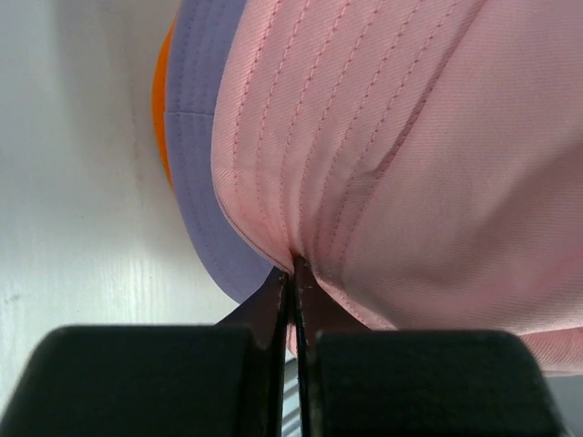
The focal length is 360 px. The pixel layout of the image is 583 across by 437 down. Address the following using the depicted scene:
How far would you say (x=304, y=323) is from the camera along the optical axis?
79 mm

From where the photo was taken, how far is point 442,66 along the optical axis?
11.0cm

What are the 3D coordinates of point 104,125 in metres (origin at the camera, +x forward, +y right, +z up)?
(0.205, -0.107, 0.054)

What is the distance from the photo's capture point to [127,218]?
223 millimetres

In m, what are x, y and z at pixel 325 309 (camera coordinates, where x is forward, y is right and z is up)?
(0.089, 0.009, -0.023)

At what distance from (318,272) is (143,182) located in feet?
0.466

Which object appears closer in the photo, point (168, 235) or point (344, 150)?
point (344, 150)

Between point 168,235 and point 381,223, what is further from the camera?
point 168,235

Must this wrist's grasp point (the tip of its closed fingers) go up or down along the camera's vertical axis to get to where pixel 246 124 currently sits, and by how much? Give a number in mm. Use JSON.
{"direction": "up", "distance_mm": 48}

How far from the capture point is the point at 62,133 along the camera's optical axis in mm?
191

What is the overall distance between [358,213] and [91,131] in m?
0.162

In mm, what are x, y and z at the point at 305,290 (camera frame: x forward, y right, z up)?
(103, 5, -21)

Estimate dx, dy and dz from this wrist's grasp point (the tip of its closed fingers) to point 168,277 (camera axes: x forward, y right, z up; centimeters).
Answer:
(10.0, -8.4, -2.3)

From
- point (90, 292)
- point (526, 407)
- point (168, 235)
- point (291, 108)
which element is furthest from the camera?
point (168, 235)

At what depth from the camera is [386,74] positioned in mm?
110

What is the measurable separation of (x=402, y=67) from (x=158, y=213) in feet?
0.597

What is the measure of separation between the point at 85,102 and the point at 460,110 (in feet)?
0.626

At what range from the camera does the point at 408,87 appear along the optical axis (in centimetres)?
11.2

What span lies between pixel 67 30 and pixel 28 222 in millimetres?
103

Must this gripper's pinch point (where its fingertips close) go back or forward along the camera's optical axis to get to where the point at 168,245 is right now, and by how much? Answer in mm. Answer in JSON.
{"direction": "forward", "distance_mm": 97}

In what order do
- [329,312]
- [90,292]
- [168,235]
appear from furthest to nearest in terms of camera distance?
[168,235] > [90,292] > [329,312]

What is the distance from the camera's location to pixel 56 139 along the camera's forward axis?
190 millimetres

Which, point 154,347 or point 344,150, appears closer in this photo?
point 154,347

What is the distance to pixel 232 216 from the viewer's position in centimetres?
12.0

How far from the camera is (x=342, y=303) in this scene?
14.8 cm

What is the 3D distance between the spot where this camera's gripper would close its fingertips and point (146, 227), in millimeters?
124
